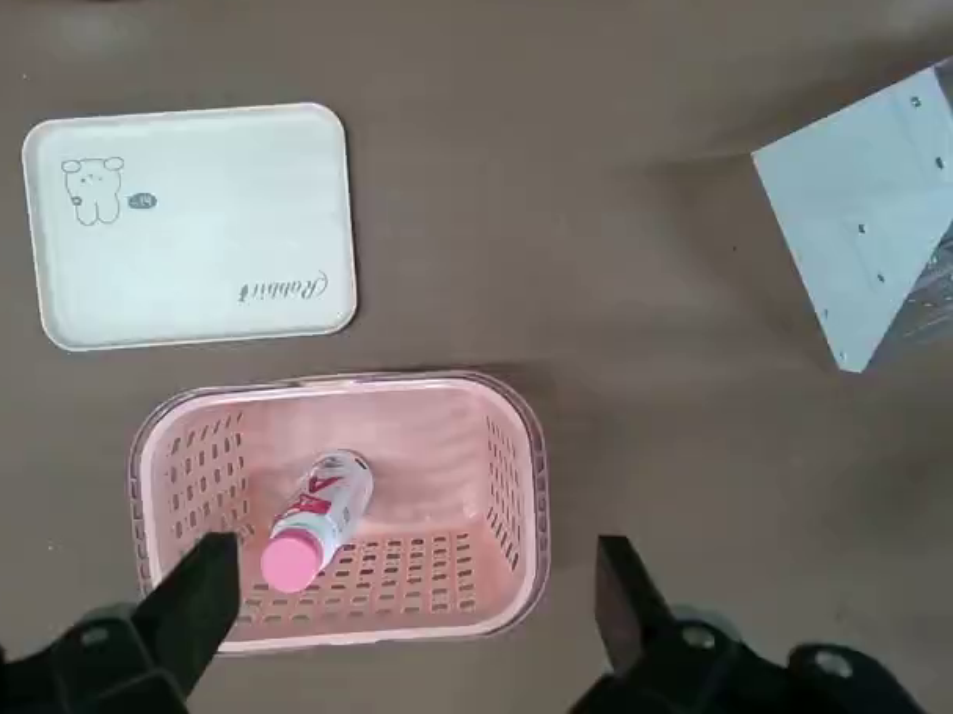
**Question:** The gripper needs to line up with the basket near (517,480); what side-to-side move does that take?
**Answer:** That's 0.052 m to the right.

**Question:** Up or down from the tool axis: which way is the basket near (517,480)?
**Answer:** Move down.

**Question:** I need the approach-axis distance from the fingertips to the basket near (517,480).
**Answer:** 0.300 m from the fingertips.

